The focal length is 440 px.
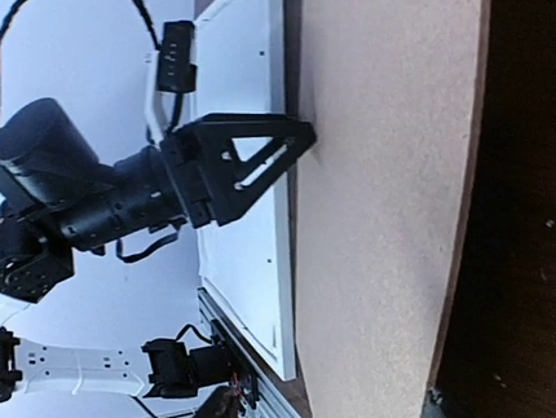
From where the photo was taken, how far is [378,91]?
7.77 inches

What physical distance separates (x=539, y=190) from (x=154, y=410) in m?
0.857

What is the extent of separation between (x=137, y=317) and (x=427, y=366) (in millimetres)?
750

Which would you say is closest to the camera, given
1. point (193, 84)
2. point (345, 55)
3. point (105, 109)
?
point (345, 55)

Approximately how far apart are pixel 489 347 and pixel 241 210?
175 millimetres

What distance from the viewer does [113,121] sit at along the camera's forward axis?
73.4cm

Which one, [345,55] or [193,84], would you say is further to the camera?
[193,84]

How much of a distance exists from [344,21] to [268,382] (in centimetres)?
45.9

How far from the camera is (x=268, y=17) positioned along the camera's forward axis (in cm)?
38.1

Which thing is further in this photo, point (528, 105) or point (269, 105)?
point (269, 105)

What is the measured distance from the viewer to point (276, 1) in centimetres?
37.7

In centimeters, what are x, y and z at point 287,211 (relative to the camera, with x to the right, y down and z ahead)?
(0.9, 0.2, 41.8)

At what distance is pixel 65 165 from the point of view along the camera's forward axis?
0.864ft

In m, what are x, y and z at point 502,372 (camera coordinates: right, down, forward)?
(0.114, 0.088, 0.198)

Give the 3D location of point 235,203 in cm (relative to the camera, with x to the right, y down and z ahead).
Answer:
(-2.7, -0.3, 28.7)

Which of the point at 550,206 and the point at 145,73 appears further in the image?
the point at 145,73

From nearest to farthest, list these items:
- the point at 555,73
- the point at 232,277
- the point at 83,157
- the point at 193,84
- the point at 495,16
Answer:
the point at 555,73 < the point at 495,16 < the point at 83,157 < the point at 193,84 < the point at 232,277

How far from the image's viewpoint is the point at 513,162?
0.180 metres

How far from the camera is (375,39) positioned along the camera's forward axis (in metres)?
0.195

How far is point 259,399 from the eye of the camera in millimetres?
599

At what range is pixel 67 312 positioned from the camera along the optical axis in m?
0.754

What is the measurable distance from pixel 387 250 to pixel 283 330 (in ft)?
0.890

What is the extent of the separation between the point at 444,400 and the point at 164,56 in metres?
0.287
